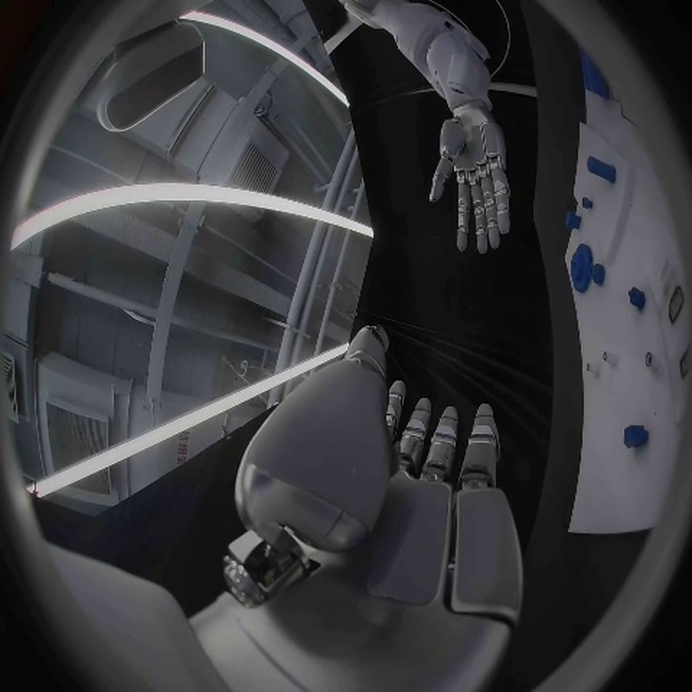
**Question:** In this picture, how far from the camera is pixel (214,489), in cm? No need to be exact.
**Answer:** 56 centimetres

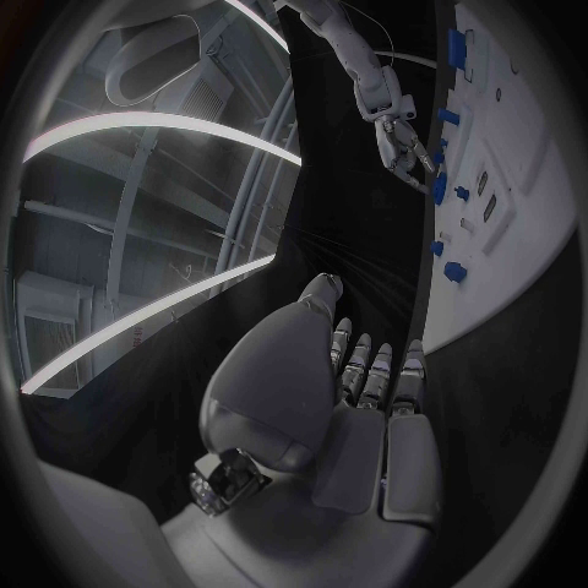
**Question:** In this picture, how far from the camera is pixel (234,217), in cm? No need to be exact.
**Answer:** 230 centimetres

